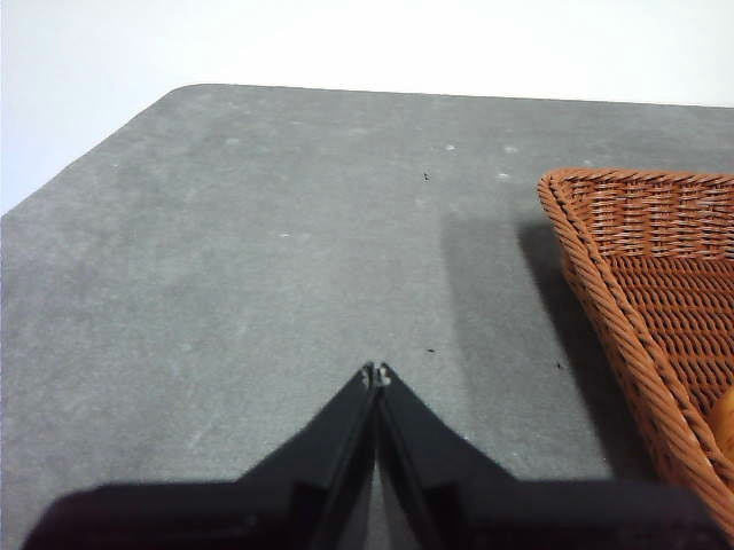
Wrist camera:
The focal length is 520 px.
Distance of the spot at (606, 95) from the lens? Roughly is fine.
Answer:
Around 0.72 metres.
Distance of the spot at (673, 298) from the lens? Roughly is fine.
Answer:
Around 0.33 metres.
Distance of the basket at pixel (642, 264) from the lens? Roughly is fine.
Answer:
Around 0.36 metres.
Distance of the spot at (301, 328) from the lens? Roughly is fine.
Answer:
Around 0.31 metres.
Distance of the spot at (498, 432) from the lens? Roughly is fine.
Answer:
Around 0.26 metres.
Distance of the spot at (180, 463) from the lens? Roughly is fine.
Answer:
Around 0.24 metres.
